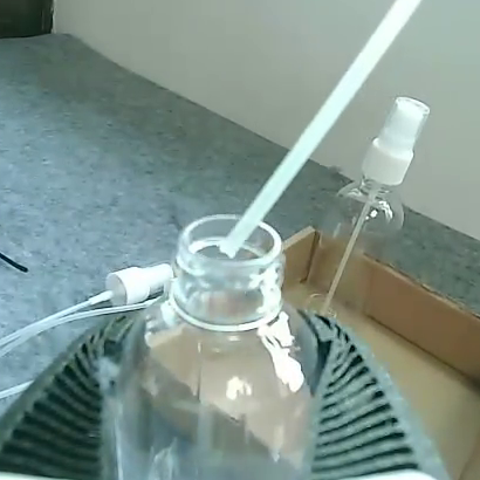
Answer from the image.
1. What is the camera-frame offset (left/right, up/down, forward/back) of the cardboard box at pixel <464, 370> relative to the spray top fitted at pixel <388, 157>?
Right 0.058 m, down 0.120 m, forward 0.046 m
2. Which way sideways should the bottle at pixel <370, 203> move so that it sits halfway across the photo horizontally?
Left
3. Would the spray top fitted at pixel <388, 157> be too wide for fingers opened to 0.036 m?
No
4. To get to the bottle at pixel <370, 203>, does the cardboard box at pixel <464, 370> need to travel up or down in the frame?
Up
